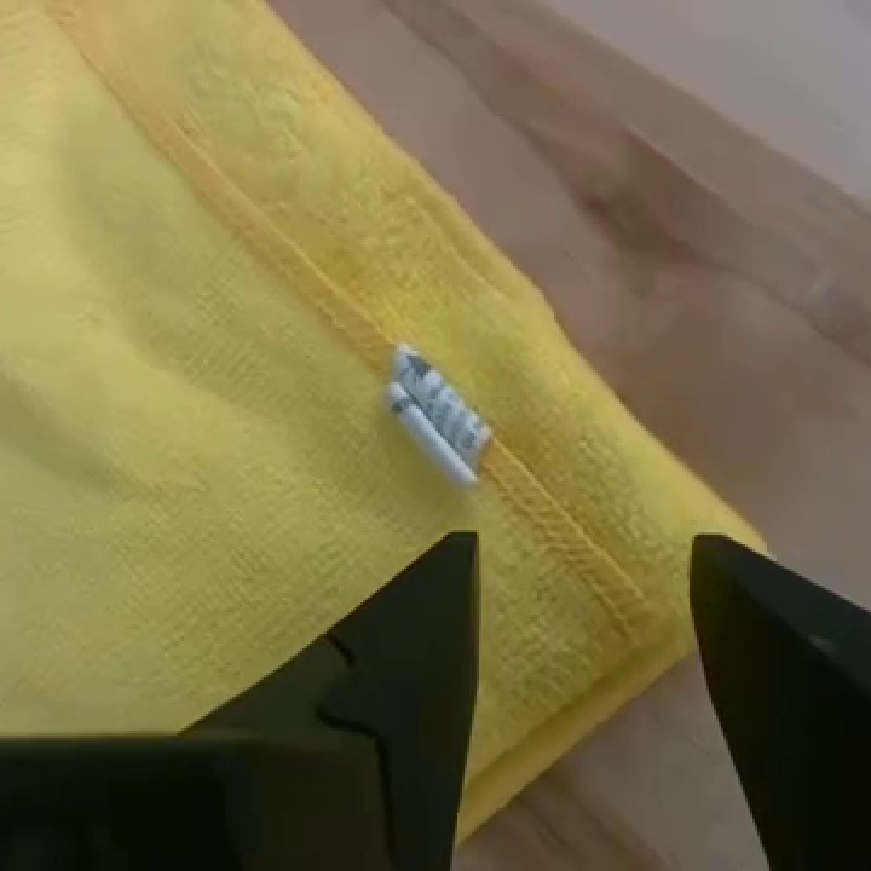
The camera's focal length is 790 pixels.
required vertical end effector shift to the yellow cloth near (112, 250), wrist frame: Up 4 centimetres
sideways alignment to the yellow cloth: Left 9 centimetres
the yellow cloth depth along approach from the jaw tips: 5 centimetres
